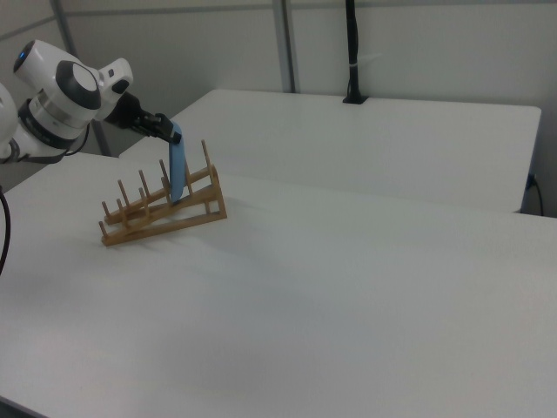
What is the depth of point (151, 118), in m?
1.095
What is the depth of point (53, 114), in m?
0.904
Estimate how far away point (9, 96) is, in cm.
72.4
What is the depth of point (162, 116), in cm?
109.5
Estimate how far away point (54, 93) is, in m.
0.894
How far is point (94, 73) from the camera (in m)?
1.012
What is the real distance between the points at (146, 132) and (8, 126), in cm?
44.4
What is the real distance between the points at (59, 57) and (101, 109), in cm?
12.1
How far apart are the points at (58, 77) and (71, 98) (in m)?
0.046
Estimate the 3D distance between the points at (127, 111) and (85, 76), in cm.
13.8
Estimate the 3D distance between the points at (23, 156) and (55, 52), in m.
0.202
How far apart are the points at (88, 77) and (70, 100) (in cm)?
7.3
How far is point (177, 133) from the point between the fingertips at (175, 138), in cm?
3.1
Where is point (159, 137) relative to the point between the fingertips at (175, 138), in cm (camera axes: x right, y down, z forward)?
-3.2, -0.2, -1.5
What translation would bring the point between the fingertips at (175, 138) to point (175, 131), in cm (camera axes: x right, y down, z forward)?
0.7, -1.1, -3.3
